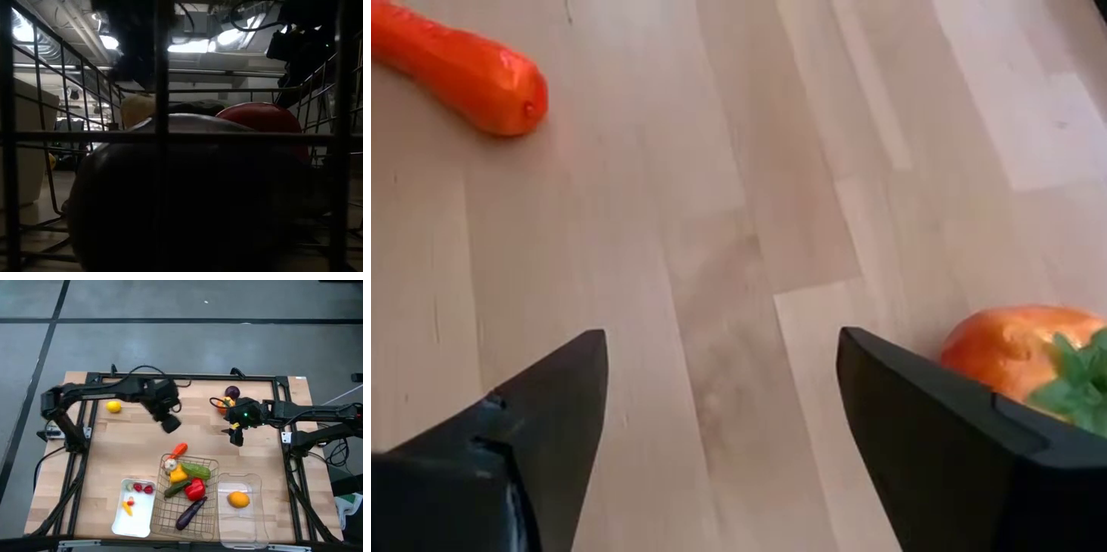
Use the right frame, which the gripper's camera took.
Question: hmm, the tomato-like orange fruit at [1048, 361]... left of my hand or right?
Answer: Right

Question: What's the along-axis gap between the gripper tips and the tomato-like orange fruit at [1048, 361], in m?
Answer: Approx. 0.060 metres

